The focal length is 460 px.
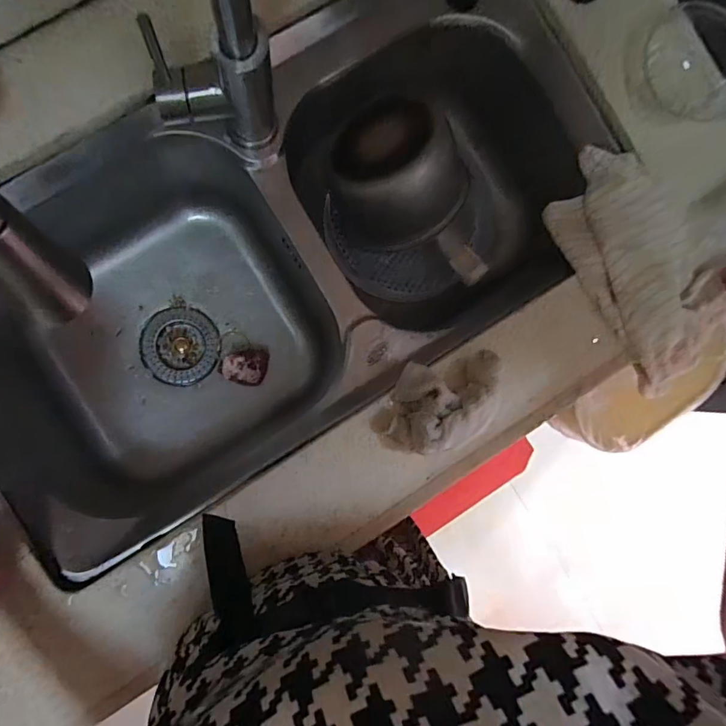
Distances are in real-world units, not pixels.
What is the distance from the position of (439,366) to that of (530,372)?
9.8 centimetres

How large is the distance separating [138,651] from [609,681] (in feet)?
1.36

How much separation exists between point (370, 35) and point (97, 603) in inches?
26.57

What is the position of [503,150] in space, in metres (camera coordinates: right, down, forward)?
(0.184, -0.285, 0.658)

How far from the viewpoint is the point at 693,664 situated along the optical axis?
0.21 m

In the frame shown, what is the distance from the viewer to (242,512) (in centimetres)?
43.6

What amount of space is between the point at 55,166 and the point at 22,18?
0.12 meters

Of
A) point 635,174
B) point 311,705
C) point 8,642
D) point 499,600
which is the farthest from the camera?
point 499,600

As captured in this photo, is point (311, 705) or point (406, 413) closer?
point (311, 705)

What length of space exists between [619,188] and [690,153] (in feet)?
0.48

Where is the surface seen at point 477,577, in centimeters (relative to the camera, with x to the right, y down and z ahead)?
(31.6, 60.9, 133.9)

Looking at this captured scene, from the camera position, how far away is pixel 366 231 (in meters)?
0.60

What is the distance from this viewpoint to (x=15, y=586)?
1.250 ft

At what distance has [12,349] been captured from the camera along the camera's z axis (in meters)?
0.51

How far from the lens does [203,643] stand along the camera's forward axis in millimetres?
321

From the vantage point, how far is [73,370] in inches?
22.49

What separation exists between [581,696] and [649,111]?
56.0 cm

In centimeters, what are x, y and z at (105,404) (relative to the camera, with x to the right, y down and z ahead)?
(-34.4, 5.6, 58.2)

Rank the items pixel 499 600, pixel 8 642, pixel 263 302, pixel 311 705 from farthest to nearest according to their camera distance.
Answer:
pixel 499 600, pixel 263 302, pixel 8 642, pixel 311 705

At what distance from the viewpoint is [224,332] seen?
635mm

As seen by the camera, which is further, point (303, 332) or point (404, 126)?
point (303, 332)

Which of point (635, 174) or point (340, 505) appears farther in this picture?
point (635, 174)

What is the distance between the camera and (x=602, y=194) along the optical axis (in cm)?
53.4
